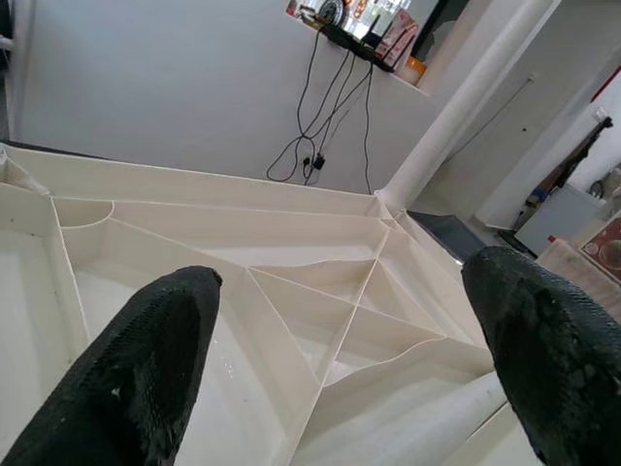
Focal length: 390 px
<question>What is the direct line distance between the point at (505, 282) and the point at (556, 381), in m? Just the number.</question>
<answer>0.022</answer>
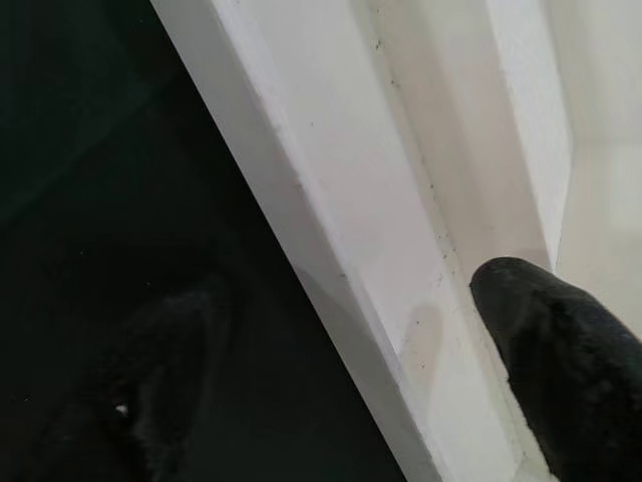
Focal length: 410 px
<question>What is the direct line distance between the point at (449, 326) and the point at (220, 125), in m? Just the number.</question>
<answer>0.109</answer>
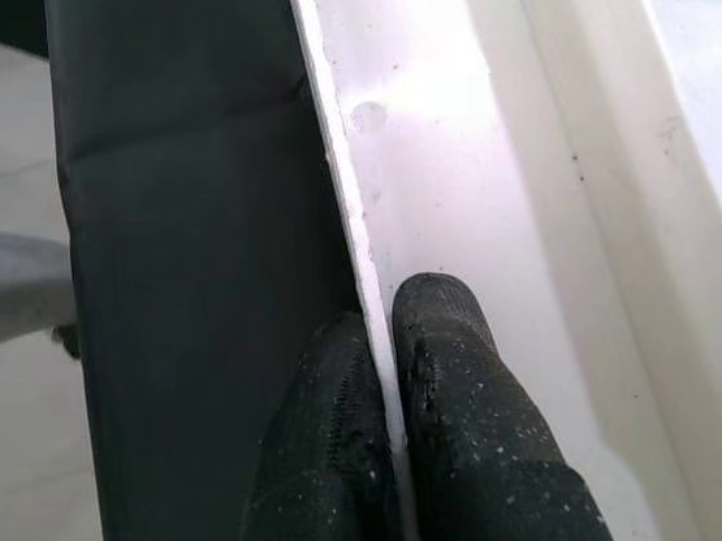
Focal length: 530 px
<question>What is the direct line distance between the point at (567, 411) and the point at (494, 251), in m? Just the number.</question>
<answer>0.041</answer>
